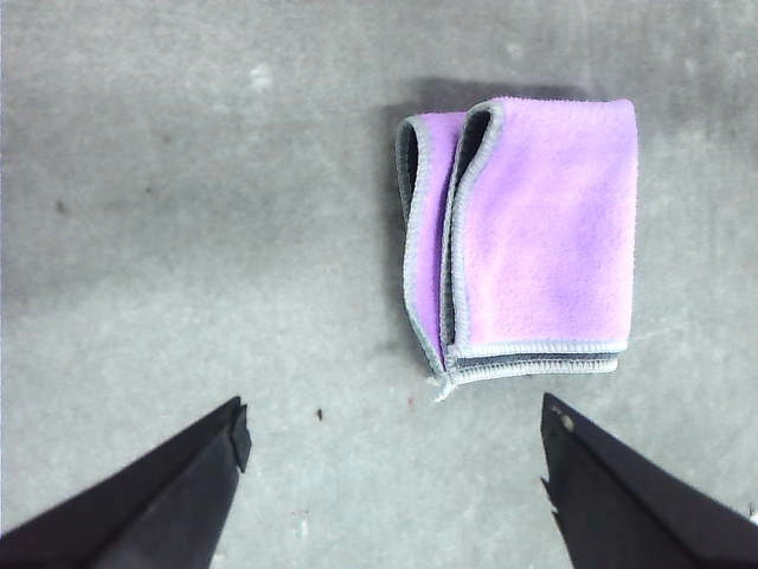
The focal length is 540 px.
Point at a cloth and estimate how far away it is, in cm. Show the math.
Location: (519, 261)
Opposite edges: (514, 98), (529, 373)
Span in the image = √((529 − 514)² + (373 − 98)²) = 275 px
Actual span ≈ 13.0 cm
Distance from the camera = focal length × actual span ÷ span in the image = 540 × 13.0 ÷ 275 = 25.5 cm
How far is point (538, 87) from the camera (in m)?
0.272
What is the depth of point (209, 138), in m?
0.207
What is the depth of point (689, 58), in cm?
31.6
